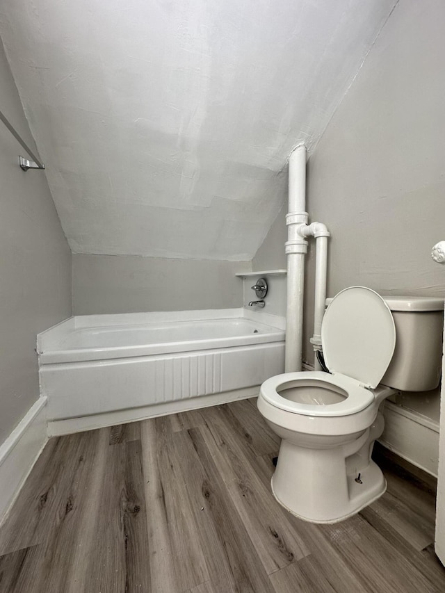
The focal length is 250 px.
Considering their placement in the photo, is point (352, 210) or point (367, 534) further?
point (352, 210)

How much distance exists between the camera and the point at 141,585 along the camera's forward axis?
0.74m

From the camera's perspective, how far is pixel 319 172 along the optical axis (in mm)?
1761

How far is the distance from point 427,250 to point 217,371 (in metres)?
1.40

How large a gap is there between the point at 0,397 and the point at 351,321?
5.13ft

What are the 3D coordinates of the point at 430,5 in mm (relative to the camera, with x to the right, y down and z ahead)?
(944, -1318, 1137)

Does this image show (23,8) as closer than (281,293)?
Yes

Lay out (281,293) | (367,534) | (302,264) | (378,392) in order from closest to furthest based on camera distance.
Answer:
1. (367,534)
2. (378,392)
3. (302,264)
4. (281,293)

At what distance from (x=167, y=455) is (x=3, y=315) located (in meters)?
1.00

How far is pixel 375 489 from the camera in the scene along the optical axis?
107cm

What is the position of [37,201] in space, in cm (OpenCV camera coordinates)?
(-109, -56, 148)

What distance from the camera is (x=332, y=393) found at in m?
1.20

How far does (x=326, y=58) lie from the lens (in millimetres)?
1418

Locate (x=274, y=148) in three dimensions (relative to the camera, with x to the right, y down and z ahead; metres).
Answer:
(0.37, -1.06, 1.79)

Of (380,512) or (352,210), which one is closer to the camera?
(380,512)

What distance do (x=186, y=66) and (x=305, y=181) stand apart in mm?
1012

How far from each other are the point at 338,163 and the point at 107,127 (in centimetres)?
144

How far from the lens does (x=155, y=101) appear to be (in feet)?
4.65

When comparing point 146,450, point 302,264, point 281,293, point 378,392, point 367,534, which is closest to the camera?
point 367,534

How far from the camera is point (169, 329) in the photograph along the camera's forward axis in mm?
2416

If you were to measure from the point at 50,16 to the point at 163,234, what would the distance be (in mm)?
1345

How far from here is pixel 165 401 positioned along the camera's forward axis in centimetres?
167

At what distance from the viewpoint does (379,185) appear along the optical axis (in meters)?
1.37
